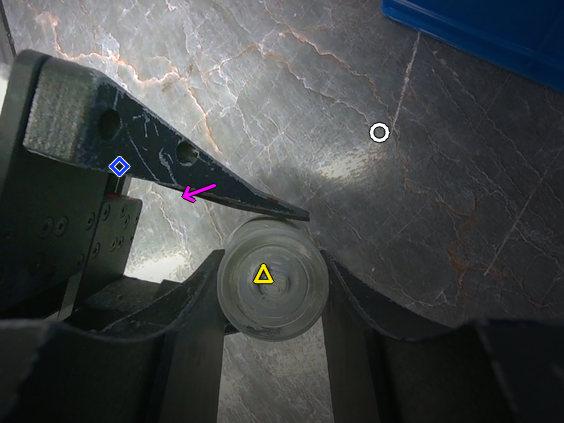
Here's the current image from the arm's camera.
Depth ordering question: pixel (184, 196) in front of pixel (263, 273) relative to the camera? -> no
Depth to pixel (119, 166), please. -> Pixel (119, 166) is at a depth of 8.9 cm.
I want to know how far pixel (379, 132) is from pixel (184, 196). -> Pixel (379, 132) and pixel (184, 196) sit about 14.6 cm from each other.
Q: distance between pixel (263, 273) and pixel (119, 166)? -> Taking depth into account, pixel (263, 273) and pixel (119, 166) are 5.7 cm apart.
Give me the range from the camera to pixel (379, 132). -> From where the picture was taken, pixel (379, 132) is about 20.1 cm away.
